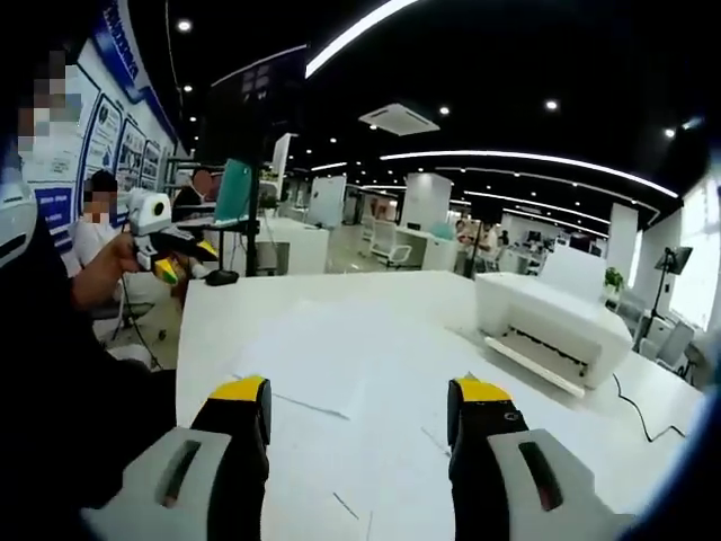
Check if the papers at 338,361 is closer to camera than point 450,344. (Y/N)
Y
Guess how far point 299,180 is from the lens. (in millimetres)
5067 millimetres
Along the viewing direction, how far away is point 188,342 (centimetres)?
31.8 centimetres
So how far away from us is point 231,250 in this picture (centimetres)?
175.3 centimetres
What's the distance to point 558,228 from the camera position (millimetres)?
4398 millimetres
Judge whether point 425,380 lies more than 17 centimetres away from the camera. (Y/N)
Y
